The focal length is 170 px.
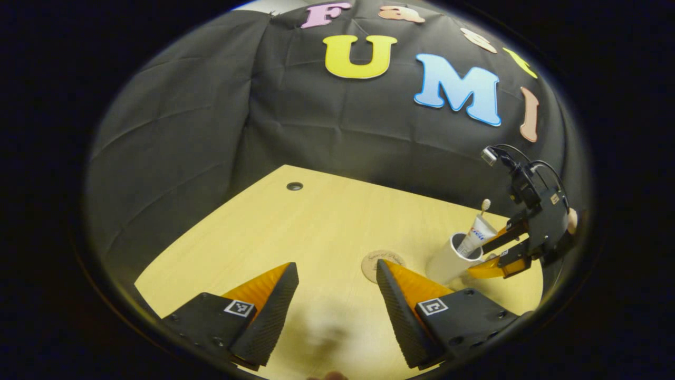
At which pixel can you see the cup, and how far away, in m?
(451,258), 0.236 m

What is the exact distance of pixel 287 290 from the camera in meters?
0.106

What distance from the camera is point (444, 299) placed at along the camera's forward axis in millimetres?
61

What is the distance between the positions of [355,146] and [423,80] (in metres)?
0.472

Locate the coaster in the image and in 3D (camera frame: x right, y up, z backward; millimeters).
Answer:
[370, 266], at (69, -171, -319)

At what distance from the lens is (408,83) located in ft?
1.675

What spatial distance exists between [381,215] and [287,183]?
33.5 centimetres

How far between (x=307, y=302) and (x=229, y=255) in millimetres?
200

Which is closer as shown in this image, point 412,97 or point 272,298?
point 272,298

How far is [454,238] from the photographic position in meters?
0.277

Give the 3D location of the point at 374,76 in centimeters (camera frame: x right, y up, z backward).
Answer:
(15.6, 57.2, -54.2)

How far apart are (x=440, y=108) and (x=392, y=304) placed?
747 mm

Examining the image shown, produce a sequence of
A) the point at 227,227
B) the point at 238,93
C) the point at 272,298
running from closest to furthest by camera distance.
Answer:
the point at 272,298
the point at 227,227
the point at 238,93

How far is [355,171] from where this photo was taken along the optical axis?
785mm

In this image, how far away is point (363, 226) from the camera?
1.426ft

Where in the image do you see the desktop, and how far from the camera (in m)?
[295, 232], 0.384 m

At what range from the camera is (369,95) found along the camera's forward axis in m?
0.594

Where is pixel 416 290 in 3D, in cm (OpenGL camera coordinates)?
(5.3, -7.3, -8.7)

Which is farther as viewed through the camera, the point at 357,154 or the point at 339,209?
the point at 357,154

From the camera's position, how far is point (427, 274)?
0.295 meters
